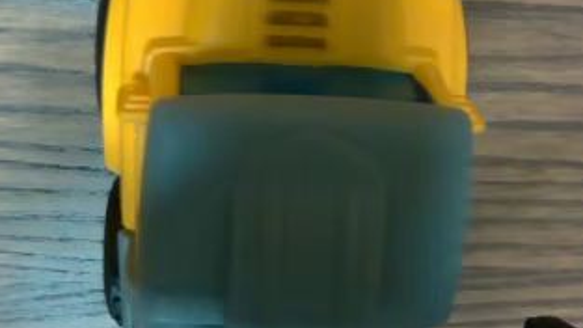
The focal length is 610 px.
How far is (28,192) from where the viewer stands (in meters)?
0.138

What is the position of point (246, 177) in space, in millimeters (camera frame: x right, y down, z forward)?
(-5, 2, 69)

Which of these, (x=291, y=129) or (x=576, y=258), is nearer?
(x=291, y=129)

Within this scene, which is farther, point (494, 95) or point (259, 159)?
point (494, 95)

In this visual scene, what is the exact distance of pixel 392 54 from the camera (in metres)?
0.084

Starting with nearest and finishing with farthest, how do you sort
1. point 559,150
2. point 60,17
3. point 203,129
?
point 203,129, point 60,17, point 559,150

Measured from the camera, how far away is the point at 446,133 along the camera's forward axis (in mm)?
72

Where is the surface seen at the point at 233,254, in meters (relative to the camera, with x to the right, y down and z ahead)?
(-0.007, 0.010, 0.071)

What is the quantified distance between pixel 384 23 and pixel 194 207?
37 mm

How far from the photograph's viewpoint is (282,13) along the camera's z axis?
8.2 centimetres

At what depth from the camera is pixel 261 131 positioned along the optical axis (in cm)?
6.9

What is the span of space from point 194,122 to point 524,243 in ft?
0.387

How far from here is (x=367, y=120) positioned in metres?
0.071

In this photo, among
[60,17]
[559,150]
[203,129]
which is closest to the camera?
[203,129]

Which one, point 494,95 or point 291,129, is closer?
point 291,129

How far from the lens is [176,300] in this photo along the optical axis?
73mm

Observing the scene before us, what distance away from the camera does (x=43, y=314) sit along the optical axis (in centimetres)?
15.4

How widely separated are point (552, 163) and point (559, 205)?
0.041 ft

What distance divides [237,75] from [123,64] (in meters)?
0.019

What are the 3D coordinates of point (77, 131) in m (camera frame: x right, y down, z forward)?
(-0.049, -0.007, 0.133)

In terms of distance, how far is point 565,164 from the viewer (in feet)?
0.498

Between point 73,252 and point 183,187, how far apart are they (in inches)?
3.56

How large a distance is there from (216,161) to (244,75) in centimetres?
1.6
